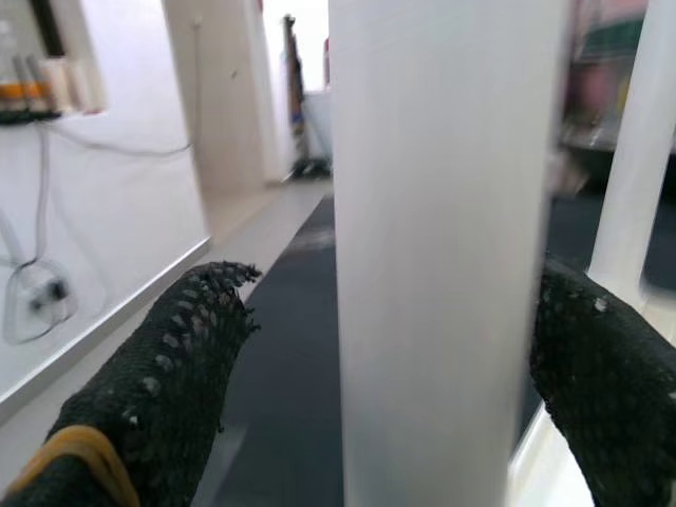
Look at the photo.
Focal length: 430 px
The scene depth at the spot at (582, 418) is 73 millimetres.
Looking through the camera, the spot at (243, 310) is about 94 millimetres away.
The camera's distance to the spot at (297, 248) is greater than its distance to the spot at (651, 193) by 219 millimetres.
The direct distance between the spot at (404, 466) and the spot at (195, 431) works out to 35 millimetres.
